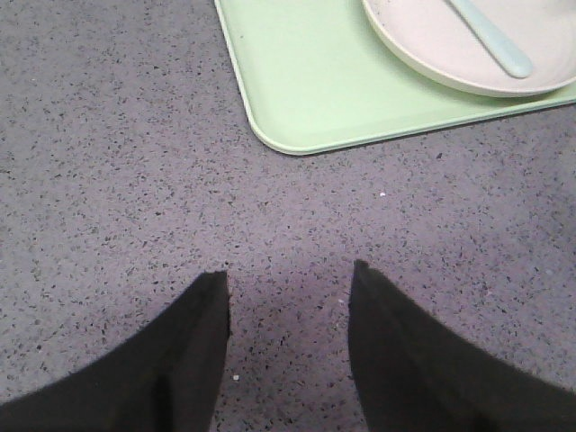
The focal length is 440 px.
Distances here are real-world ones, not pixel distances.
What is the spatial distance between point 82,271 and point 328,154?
168 mm

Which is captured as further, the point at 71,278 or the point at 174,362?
the point at 71,278

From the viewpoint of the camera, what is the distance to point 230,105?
313 mm

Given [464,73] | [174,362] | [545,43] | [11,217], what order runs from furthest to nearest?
[545,43]
[464,73]
[11,217]
[174,362]

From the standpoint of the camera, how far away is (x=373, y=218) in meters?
0.282

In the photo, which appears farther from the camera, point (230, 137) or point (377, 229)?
point (230, 137)

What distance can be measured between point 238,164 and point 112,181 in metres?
0.079

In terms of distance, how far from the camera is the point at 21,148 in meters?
0.284

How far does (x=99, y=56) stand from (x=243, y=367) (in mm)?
240

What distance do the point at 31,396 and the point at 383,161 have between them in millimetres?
264

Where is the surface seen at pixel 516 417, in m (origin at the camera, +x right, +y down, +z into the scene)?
(0.029, 0.029, 0.058)

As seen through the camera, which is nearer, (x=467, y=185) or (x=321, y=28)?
(x=467, y=185)

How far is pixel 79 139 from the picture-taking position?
29.0cm

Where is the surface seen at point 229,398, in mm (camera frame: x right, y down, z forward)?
(-30, 104, 228)

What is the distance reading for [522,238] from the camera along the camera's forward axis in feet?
0.932

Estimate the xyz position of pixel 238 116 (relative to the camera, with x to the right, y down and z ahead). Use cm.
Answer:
(-3.5, -5.6, 30.9)

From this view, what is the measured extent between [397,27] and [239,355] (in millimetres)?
271

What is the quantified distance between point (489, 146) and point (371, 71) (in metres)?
0.101

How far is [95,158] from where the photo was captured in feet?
0.934

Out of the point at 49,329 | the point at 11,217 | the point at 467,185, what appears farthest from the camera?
the point at 467,185

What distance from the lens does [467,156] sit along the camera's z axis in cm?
30.9

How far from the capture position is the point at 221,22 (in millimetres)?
329

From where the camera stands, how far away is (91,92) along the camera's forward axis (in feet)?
1.010
